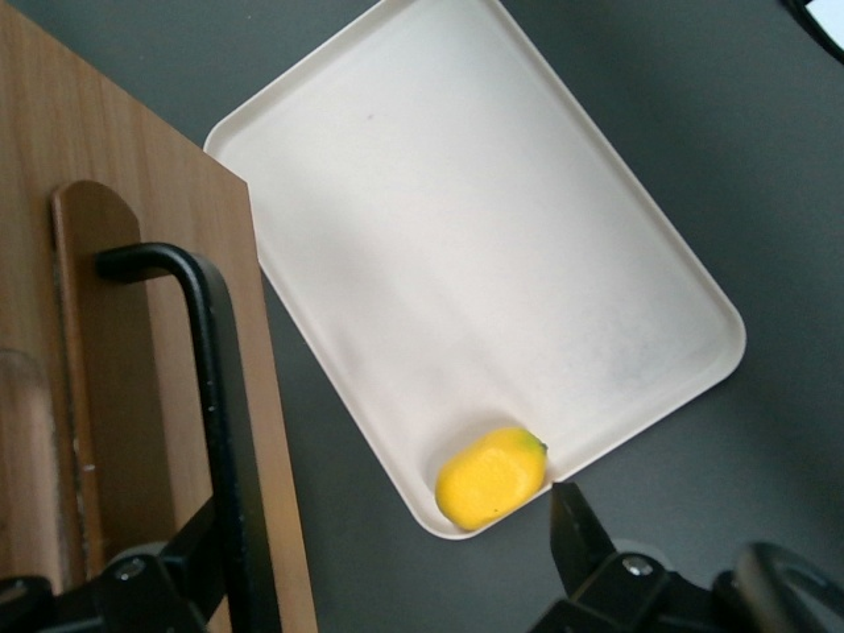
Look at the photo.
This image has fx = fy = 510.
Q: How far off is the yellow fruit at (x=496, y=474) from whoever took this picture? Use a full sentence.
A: The range from the camera to the yellow fruit at (x=496, y=474) is 32.9 cm.
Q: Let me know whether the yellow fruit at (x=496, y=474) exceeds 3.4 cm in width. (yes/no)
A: yes
